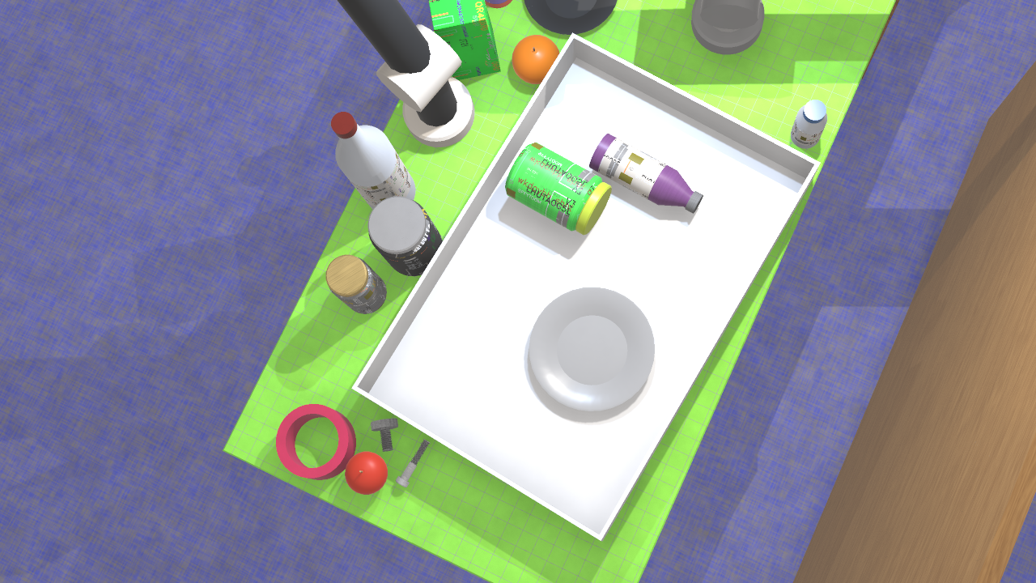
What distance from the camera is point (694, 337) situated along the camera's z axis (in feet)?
5.679

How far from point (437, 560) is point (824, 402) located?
86.7cm

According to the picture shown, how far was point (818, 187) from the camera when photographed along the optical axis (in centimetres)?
262.2

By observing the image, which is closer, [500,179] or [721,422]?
[500,179]

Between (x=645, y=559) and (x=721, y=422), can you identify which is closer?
(x=645, y=559)

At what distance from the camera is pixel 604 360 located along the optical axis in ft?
5.685

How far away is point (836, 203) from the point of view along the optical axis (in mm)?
2611

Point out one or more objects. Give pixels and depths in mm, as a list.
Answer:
- bolt (412,465): 1721 mm

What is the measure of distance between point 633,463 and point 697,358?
174 mm

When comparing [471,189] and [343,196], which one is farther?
[343,196]

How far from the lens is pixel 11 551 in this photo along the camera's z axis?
263.3 centimetres

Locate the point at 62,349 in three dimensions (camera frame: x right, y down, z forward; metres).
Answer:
(-1.013, 0.129, 2.716)

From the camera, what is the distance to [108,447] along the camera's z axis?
265.9 cm

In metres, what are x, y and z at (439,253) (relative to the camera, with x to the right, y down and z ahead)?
(-0.110, -0.053, 1.718)

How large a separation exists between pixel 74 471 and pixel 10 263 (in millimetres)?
504

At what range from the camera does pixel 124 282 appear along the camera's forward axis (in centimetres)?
273.4

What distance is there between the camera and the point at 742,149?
178.0 centimetres

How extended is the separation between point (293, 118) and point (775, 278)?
1134mm
